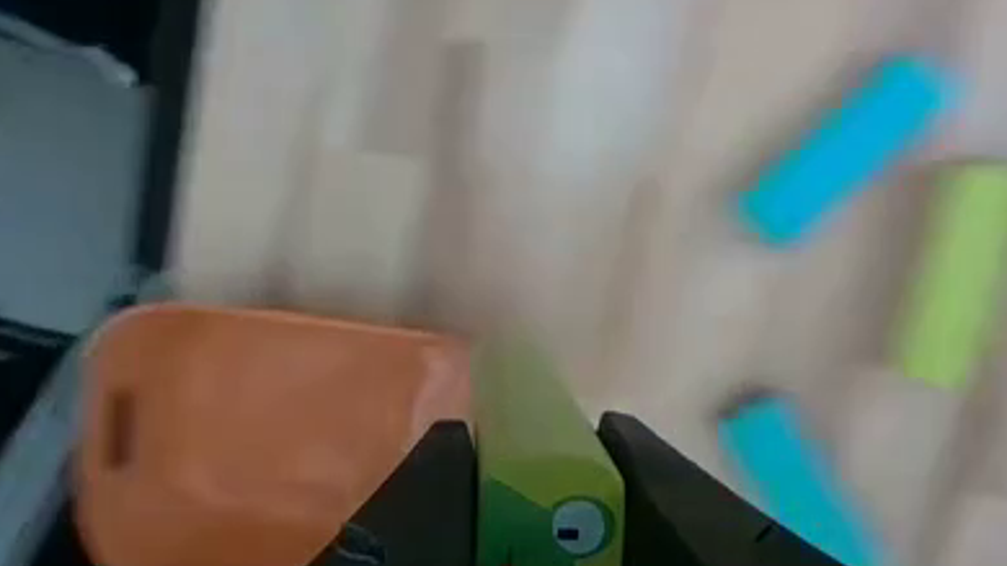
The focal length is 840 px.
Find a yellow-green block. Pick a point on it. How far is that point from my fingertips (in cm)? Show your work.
Where the fingertips would meet: at (546, 464), depth: about 10.9 cm
Yellow-green block: at (990, 192), depth: about 27.7 cm
Forward = object depth - fingertip depth = 27.7 - 10.9 = 16.8 cm
Right of the fingertips: about 16.4 cm
Down from the fingertips: about -6.1 cm
Distance = sqrt(forward^2 + right^2 + down^2) = sqrt(16.8^2 + 16.4^2 + (-6.1)^2) = 24.3 cm
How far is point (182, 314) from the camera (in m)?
0.311
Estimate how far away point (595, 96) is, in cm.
30.8
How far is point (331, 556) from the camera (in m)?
0.069
